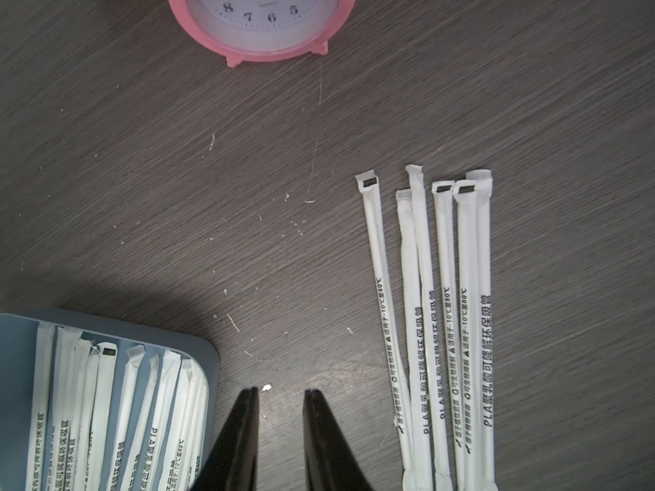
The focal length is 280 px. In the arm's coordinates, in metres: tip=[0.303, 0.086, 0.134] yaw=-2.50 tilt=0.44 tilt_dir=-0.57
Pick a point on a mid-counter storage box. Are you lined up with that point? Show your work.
Mid-counter storage box: at (7, 333)
Spot straight below the gripper: (317, 303)
Offset right in the picture: about -0.244 m
Offset up in the picture: about -0.025 m
Picture right, in the arm's axes = (cos(yaw), sin(yaw)) = (cos(-2.50), sin(-2.50)) = (-0.801, -0.598)
Picture up, in the arm's axes = (-sin(yaw), cos(yaw)) = (0.598, -0.801)
Move = offset right * picture right + offset up * picture up = -0.244 * (-0.801, -0.598) + (-0.025) * (0.598, -0.801) = (0.180, 0.166) m
New position = tip + move = (0.303, 0.086) + (0.180, 0.166) = (0.483, 0.252) m
Distance to move = sqrt(0.180^2 + 0.166^2) = 0.245 m
Lined up (within 0.02 m)? 0.245 >= 0.02, so no
